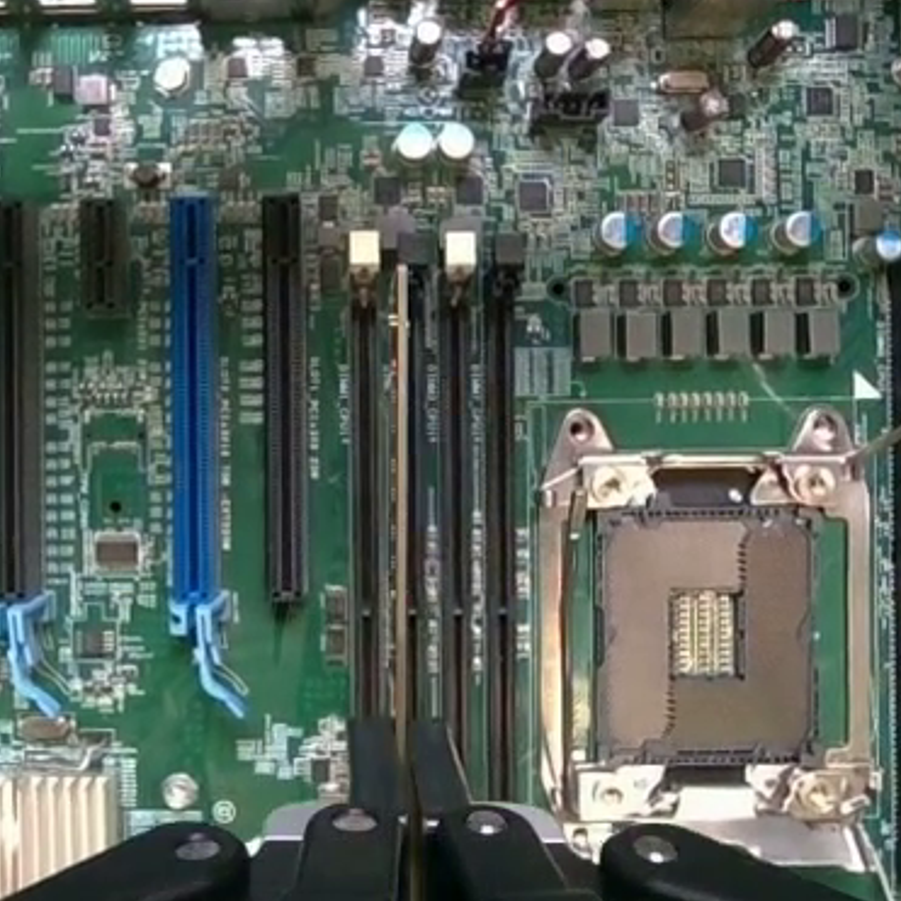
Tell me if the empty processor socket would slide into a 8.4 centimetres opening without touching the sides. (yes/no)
Yes

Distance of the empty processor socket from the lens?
It's roughly 22.0 centimetres from the lens.

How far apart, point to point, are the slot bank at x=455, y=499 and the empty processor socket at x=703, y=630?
Close to 6.5 centimetres.

